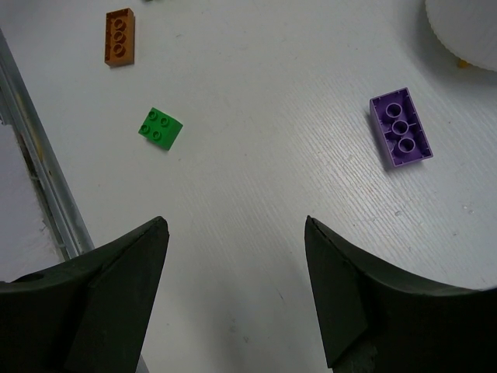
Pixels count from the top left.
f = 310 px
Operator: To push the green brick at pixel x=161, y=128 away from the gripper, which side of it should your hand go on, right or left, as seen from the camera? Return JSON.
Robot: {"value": "right"}
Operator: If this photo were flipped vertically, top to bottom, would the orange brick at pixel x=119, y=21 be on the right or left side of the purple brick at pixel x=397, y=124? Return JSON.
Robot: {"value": "left"}
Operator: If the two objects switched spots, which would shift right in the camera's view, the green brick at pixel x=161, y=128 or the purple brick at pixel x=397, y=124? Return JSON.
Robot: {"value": "the green brick"}
